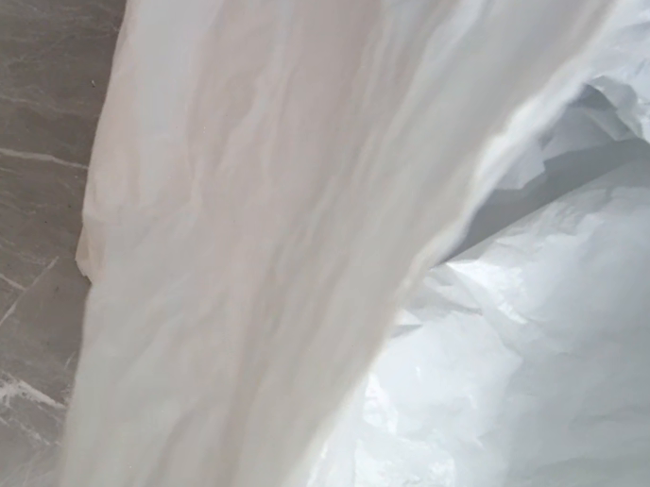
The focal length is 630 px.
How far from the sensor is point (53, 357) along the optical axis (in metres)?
0.265

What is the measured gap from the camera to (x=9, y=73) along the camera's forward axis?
0.270 meters

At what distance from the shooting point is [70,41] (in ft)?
0.923

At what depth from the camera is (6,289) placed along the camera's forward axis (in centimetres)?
26.0
